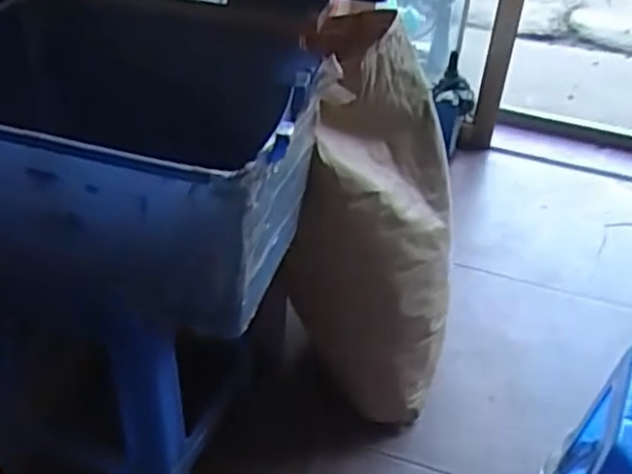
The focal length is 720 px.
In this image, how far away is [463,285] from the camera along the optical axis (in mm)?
1760

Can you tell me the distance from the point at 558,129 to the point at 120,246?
5.749ft

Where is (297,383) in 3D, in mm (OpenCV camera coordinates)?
(-34, 273, 1340)

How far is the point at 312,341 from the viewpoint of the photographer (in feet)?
4.541

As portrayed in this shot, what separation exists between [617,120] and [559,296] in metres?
1.137

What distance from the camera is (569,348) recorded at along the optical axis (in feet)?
5.104

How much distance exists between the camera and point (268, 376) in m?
1.324

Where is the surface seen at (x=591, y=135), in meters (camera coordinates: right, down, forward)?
(0.882, -0.323, 2.284)

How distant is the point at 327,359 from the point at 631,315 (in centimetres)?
74.7

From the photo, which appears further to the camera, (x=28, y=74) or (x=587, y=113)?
(x=587, y=113)

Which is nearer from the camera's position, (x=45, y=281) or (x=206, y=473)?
(x=45, y=281)

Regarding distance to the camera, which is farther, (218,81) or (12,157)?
(218,81)

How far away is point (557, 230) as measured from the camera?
1943 mm

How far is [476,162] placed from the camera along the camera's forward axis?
2.145 metres

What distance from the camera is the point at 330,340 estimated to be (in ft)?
4.506

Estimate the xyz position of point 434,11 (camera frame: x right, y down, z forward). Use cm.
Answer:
(41.0, -78.5, 248.2)

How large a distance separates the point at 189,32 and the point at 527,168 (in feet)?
4.445

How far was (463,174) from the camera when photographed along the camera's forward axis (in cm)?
212.5

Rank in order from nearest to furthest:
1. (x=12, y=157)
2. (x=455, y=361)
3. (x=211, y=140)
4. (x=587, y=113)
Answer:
1. (x=12, y=157)
2. (x=211, y=140)
3. (x=455, y=361)
4. (x=587, y=113)

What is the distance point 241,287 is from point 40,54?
0.570 m

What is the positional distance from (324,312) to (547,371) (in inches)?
19.76

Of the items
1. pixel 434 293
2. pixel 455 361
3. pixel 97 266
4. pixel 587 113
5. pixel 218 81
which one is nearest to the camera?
pixel 97 266

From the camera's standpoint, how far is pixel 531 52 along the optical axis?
275.0 cm
